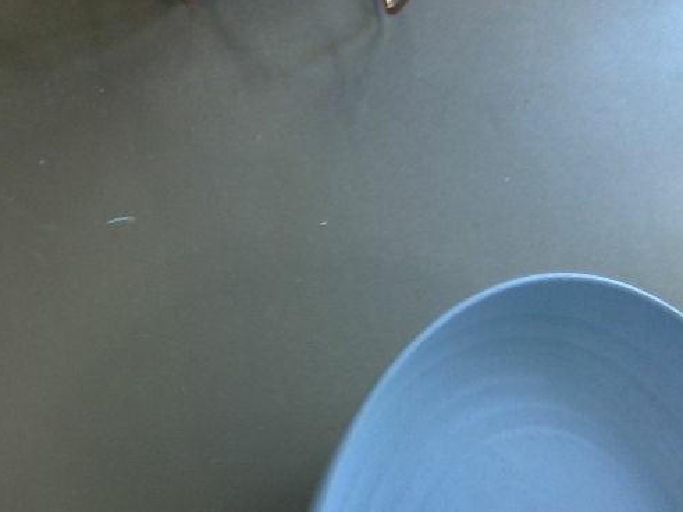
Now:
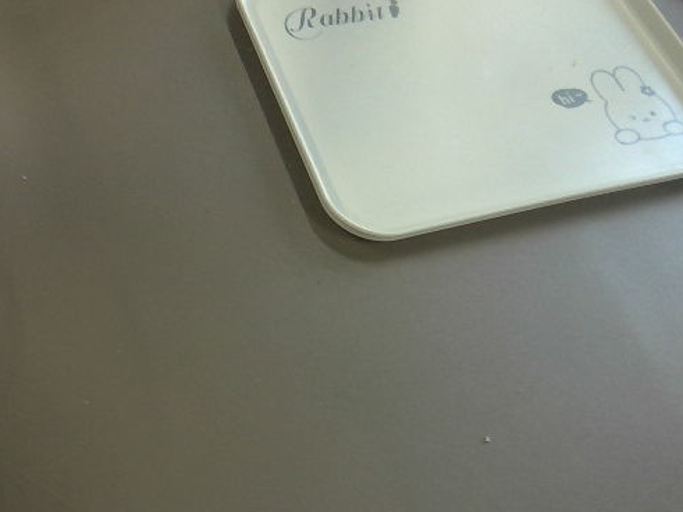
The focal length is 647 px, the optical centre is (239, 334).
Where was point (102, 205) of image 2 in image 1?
out of view
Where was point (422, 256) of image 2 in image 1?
out of view
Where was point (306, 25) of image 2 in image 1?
out of view
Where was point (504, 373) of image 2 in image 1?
out of view
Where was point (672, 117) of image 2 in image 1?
out of view
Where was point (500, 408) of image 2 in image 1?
out of view
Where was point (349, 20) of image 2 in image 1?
out of view
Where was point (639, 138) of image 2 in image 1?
out of view
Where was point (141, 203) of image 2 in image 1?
out of view
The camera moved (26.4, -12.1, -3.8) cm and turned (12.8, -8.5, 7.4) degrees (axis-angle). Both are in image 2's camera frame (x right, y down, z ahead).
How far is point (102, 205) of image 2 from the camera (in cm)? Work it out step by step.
In image 1: out of view, so can't triangulate
Depth ≈ 37.3 cm
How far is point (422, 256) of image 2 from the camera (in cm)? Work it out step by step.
In image 1: out of view, so can't triangulate
Depth ≈ 37.7 cm
